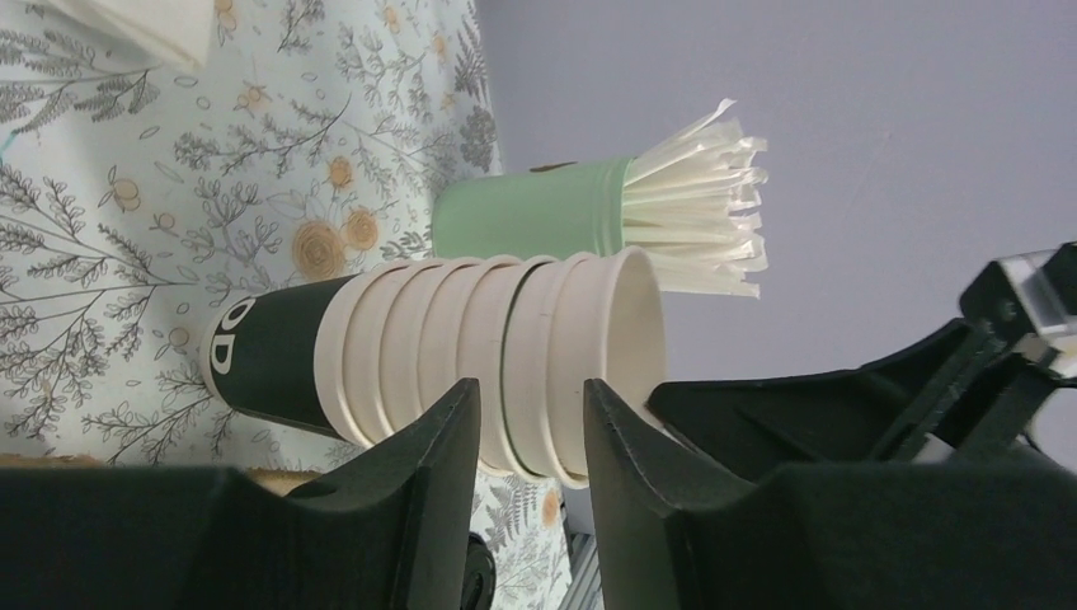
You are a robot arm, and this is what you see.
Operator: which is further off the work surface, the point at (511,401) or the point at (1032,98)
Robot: The point at (1032,98)
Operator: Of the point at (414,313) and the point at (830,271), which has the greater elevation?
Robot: The point at (830,271)
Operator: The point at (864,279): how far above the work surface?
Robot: 31.7 cm
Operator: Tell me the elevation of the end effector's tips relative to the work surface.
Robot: 20.1 cm
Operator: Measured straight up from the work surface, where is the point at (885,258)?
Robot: 33.4 cm
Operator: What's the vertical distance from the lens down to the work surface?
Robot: 26.9 cm
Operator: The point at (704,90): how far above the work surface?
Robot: 18.4 cm
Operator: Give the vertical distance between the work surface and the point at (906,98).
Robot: 34.6 cm
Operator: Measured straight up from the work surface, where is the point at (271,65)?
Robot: 0.0 cm
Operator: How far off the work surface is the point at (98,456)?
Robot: 0.0 cm
